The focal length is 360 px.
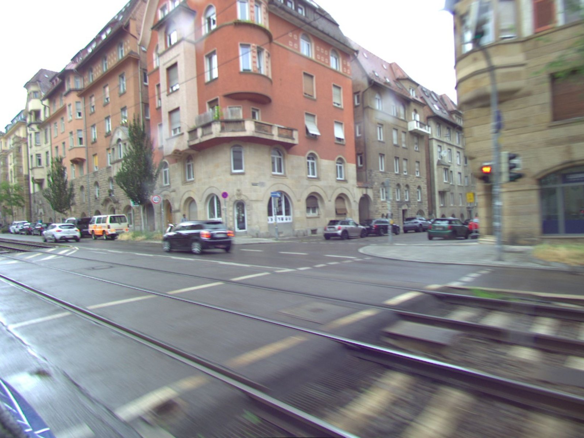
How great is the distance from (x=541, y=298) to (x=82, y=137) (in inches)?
1890

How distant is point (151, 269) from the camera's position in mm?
11312

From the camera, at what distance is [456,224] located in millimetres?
23175

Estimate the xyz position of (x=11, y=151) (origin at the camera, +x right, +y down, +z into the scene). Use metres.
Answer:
(-49.93, -11.70, 66.22)

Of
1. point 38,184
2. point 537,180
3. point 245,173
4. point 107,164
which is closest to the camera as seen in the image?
point 537,180

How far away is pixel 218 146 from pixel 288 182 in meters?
6.06

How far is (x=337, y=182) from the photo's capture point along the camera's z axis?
33634 millimetres

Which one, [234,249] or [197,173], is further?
[197,173]

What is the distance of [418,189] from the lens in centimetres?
4749

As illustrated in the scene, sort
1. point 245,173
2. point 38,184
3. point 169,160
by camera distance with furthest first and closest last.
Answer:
point 38,184, point 169,160, point 245,173

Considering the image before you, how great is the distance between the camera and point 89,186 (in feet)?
144

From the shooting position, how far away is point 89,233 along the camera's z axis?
31.1 m

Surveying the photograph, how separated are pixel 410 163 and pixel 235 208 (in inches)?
1087

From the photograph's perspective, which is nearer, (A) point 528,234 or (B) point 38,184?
(A) point 528,234

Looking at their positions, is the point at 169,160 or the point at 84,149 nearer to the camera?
the point at 169,160

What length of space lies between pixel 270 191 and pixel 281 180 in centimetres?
148

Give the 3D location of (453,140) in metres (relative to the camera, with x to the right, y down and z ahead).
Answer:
(25.85, -12.18, 57.54)

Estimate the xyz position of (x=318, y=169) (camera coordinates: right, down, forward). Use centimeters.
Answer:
(235, -421, 3172)

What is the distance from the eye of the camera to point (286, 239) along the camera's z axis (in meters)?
27.6

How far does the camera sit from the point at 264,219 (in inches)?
1052

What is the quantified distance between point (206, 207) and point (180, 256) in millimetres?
12388

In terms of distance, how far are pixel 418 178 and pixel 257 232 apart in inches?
1133

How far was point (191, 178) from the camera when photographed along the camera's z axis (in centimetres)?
2928
